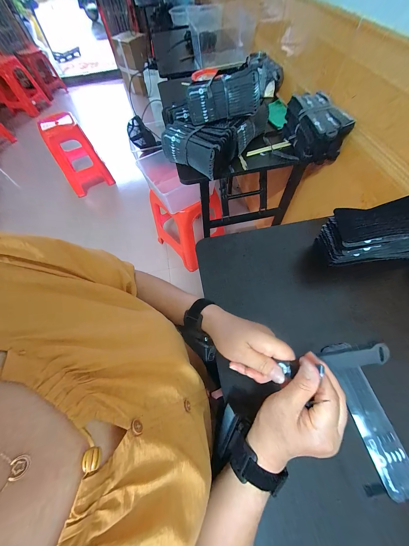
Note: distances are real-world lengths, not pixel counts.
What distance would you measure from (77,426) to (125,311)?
0.127m

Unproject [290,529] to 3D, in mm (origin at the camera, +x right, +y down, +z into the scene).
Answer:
(172, 509, 379)

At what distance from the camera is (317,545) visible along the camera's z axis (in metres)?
0.343

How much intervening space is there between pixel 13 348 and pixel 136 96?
2561 millimetres

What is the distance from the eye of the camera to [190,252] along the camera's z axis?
1.162m

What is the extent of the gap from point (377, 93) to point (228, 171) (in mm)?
381

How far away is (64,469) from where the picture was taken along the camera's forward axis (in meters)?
0.137

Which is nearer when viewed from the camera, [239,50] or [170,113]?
[170,113]

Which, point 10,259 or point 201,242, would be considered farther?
point 201,242

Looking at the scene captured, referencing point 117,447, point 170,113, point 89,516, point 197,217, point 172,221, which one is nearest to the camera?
point 89,516

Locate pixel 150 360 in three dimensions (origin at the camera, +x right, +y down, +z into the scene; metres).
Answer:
(-0.062, 0.100, 0.219)

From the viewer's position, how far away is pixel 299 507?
394 millimetres

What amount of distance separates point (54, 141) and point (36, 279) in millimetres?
1708

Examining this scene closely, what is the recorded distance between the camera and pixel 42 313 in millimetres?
169

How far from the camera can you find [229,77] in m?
0.522

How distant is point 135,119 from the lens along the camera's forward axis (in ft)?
3.515

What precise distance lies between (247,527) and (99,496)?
19.5 cm

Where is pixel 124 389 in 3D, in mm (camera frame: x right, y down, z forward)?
(-79, 115, 189)

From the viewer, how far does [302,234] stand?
1.574ft

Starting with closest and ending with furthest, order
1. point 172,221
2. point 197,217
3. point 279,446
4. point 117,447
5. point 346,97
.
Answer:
1. point 117,447
2. point 279,446
3. point 346,97
4. point 197,217
5. point 172,221

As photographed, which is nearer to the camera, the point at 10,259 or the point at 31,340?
the point at 31,340

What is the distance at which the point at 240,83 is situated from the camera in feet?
1.689

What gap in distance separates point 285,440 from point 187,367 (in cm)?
13.9
